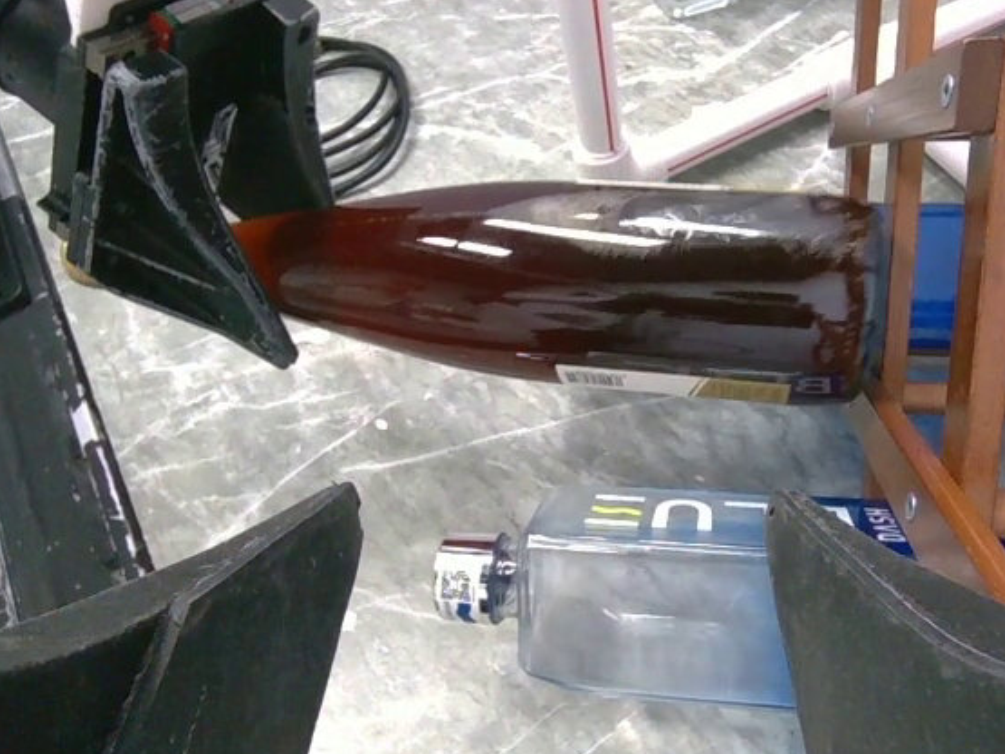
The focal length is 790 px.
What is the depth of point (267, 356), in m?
0.32
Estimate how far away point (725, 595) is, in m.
0.25
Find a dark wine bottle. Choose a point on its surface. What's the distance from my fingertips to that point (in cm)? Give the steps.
Where the fingertips would meet: at (557, 510), depth ~ 14.9 cm
Dark wine bottle: at (661, 289), depth ~ 25.2 cm
Forward = object depth - fingertip depth = 25.2 - 14.9 = 10.3 cm
Right of the fingertips ~ 2.9 cm
Down from the fingertips ~ -5.8 cm
Straight-line distance = sqrt(forward**2 + right**2 + down**2) = sqrt(10.3**2 + 2.9**2 + (-5.8)**2) = 12.2 cm
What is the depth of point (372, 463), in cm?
41.2
